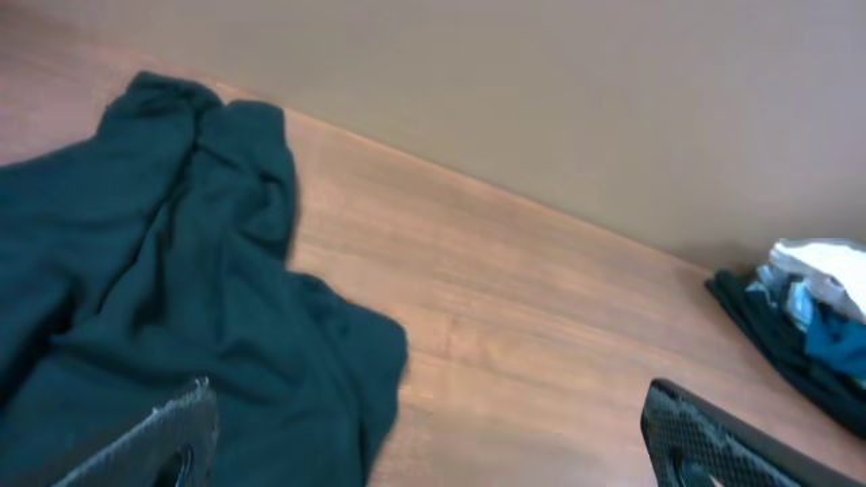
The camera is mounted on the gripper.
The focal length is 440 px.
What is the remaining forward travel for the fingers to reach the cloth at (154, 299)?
approximately 18 centimetres
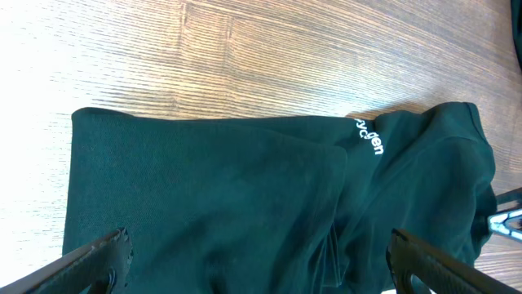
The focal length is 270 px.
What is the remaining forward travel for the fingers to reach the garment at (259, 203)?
approximately 10 centimetres
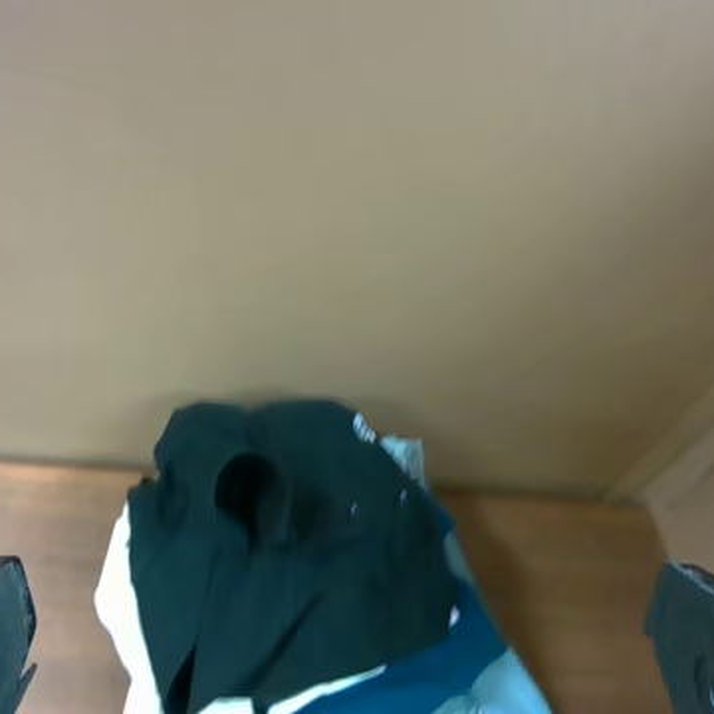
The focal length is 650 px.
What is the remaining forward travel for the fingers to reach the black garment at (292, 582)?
approximately 25 centimetres
